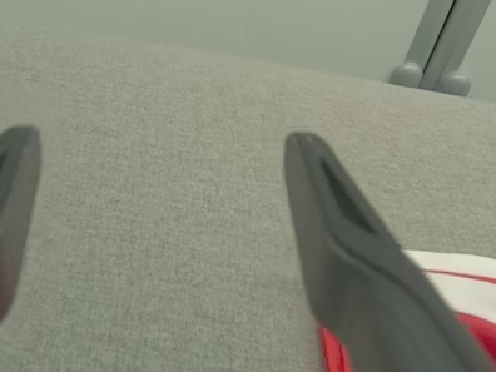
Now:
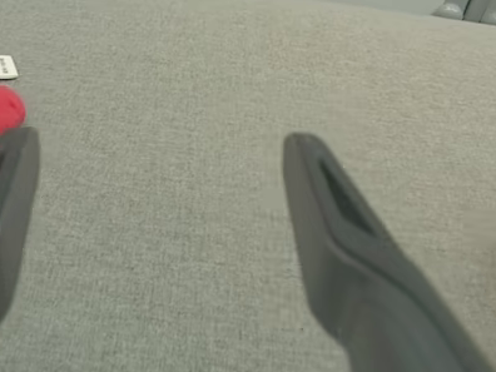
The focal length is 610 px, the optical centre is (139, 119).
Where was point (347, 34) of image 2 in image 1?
[303, 105]
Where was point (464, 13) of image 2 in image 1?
[422, 72]
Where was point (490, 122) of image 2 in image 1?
[443, 207]
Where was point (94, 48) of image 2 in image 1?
[41, 116]
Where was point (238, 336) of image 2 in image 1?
out of view
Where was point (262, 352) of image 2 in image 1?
out of view
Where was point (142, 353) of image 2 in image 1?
out of view
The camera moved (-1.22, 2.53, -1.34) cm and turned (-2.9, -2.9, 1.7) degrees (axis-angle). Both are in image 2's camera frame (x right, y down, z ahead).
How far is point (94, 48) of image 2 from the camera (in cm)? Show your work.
Match in image 1: (41, 116)
Lens distortion: small
Without the rotation = (41, 116) rotated by (2.9, 2.9, -1.7) degrees = (72, 88)
Shift in y = 88 - 48 = 40 px
Pixels from centre = 88 - 119 = -31 px
Depth = (focal length * move down - pixels from centre * move ahead) / shift = (610 * 2.53 - (-31) * (-1.34)) / 40 = (1543.3 - 41.54) / 40 = 1501.76 / 40 = 37.5 cm
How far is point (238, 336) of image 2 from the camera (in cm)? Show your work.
Match in image 1: out of view, so can't triangulate
Depth: about 22.2 cm
